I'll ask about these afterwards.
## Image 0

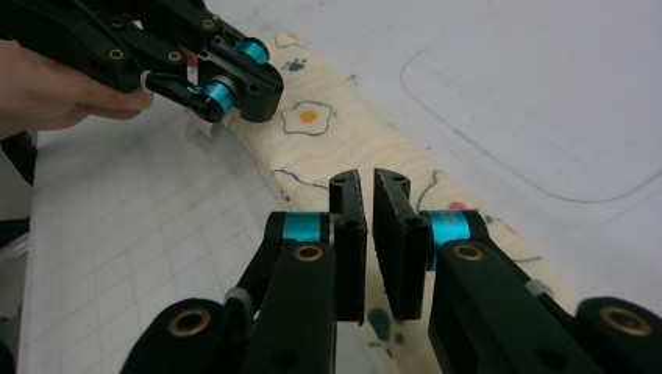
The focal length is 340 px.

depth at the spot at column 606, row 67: 18.0cm
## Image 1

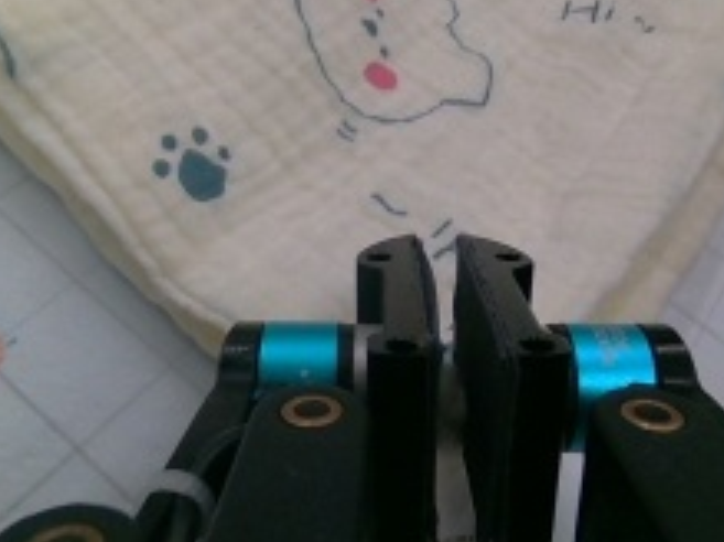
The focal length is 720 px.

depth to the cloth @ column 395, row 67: 16.7cm
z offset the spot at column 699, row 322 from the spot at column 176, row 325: 2.5cm
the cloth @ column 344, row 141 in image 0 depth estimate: 17.8cm
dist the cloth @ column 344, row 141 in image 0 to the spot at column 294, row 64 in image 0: 8.2cm
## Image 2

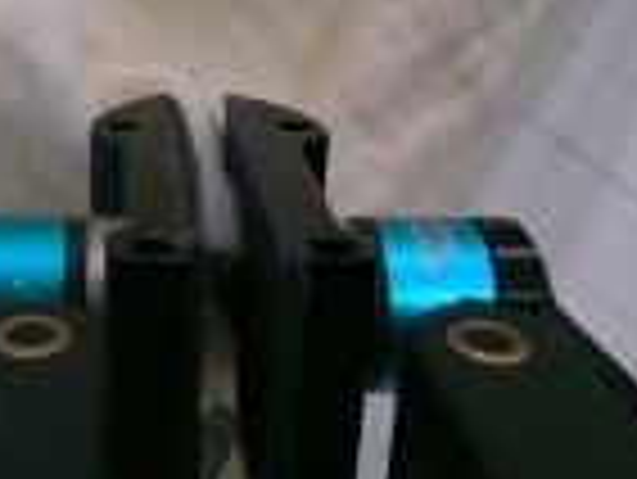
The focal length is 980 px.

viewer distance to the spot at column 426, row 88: 12.8cm
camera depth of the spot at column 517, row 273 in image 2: 8.5cm
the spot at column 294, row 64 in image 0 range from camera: 22.7cm
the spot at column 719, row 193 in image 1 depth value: 17.3cm
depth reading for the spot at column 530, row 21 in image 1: 18.5cm
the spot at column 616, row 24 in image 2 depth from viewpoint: 17.9cm
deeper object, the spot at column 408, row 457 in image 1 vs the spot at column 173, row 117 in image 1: the spot at column 173, row 117 in image 1
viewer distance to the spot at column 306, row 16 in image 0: 30.1cm
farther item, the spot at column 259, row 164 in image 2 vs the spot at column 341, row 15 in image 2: the spot at column 341, row 15 in image 2
